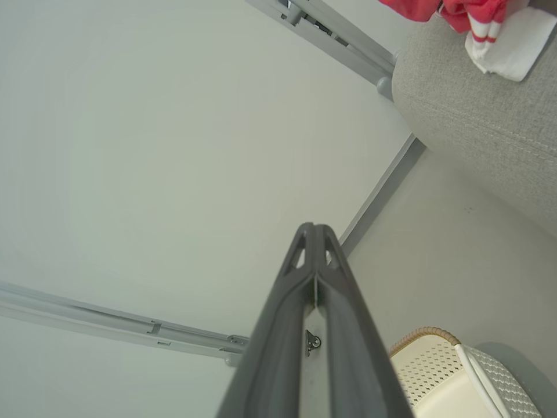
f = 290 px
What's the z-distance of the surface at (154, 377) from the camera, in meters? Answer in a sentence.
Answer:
Along the camera's viewing axis, the surface at (154, 377) is 0.772 m out.
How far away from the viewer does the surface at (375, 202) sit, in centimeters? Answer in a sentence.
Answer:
The surface at (375, 202) sits 81.5 cm from the camera.
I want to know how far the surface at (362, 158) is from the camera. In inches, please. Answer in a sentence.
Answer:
The camera is separated from the surface at (362, 158) by 28.6 in.
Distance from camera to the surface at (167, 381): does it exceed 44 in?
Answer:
nope
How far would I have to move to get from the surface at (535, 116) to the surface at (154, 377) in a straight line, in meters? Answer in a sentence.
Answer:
The distance from the surface at (535, 116) to the surface at (154, 377) is 0.932 m.
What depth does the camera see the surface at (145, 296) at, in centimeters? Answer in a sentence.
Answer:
The distance between the lens and the surface at (145, 296) is 91.1 cm.
